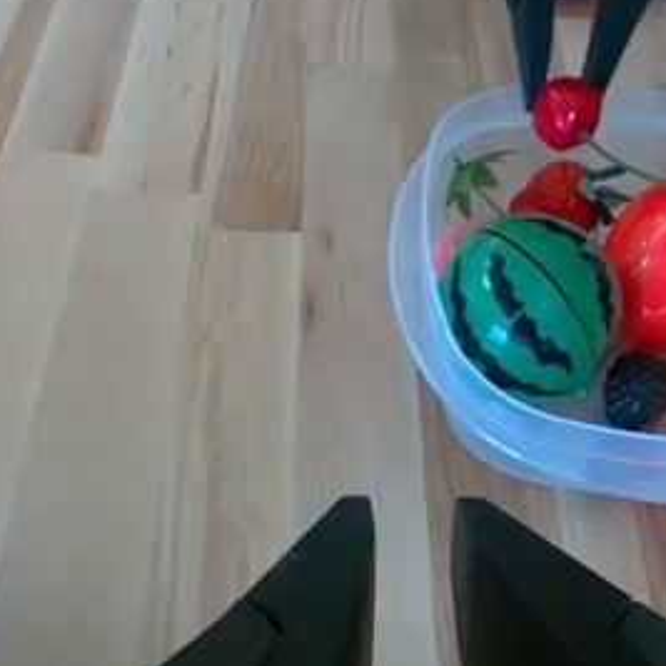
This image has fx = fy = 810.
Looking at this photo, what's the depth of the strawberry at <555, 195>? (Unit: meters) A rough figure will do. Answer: About 0.30 m from the camera.
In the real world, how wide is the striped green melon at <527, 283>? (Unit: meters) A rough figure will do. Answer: 0.05 m or so.
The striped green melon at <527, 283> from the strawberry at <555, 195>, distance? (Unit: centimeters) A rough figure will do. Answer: It comes to 8 cm.
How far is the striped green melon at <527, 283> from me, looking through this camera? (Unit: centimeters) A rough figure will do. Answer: I'd say 23 cm.
